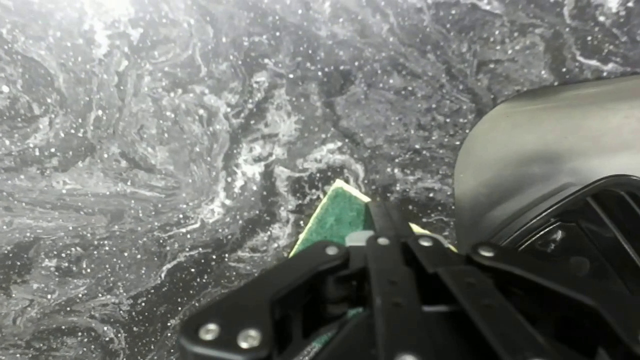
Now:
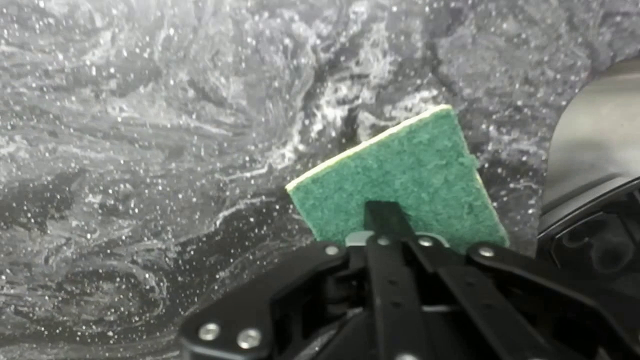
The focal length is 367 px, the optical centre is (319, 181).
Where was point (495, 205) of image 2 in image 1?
hidden
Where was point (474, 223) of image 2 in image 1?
hidden
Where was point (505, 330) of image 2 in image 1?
on the gripper
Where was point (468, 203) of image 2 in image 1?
hidden
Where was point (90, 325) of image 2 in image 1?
out of view
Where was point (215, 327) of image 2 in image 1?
on the gripper
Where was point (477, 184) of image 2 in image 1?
hidden
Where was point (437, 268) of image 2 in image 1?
on the gripper
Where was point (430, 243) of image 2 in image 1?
on the gripper
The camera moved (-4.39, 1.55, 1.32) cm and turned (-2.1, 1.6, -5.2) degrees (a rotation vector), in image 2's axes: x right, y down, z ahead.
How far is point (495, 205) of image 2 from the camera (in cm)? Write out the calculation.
Match in image 1: hidden, so can't triangulate
Depth ≈ 17.3 cm
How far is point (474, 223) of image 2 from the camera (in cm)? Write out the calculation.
Match in image 1: hidden, so can't triangulate
Depth ≈ 16.1 cm
